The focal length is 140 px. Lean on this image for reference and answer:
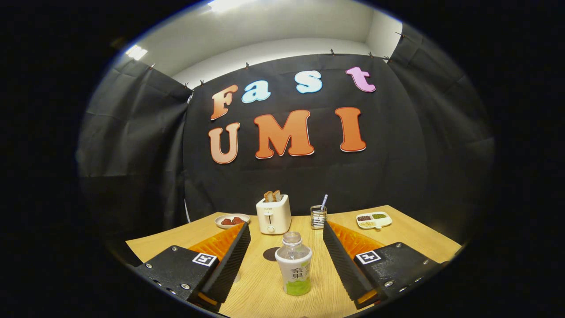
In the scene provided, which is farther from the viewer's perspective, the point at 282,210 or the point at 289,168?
the point at 289,168

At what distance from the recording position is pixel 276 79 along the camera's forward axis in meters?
0.894

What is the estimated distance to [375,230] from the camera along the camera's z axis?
1.356ft

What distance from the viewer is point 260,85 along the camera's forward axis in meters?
0.918

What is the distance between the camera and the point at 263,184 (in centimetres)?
84.5

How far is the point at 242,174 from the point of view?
0.887 metres

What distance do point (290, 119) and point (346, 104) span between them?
0.367 metres

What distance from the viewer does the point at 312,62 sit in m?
0.851

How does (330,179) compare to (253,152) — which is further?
(253,152)

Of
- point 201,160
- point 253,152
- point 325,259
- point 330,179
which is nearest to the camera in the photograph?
point 325,259

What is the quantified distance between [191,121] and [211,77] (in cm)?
67.3

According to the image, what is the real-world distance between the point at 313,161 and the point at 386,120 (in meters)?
0.550

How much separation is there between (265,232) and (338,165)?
0.529 metres

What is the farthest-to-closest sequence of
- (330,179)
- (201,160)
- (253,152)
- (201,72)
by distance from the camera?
1. (201,72)
2. (201,160)
3. (253,152)
4. (330,179)

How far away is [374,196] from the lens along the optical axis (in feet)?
2.263

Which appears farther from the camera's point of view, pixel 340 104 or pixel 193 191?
pixel 193 191

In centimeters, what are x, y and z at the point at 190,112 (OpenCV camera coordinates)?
(-92.7, -58.1, 109.1)

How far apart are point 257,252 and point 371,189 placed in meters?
0.675

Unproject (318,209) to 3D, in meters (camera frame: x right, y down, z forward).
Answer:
(0.154, 0.239, 0.640)

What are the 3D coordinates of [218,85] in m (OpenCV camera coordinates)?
(-0.640, -0.862, 1.058)

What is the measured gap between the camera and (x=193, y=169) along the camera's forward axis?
1.007 metres

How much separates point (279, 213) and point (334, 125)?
60.4 cm

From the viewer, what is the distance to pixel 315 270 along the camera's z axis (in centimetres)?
26.1
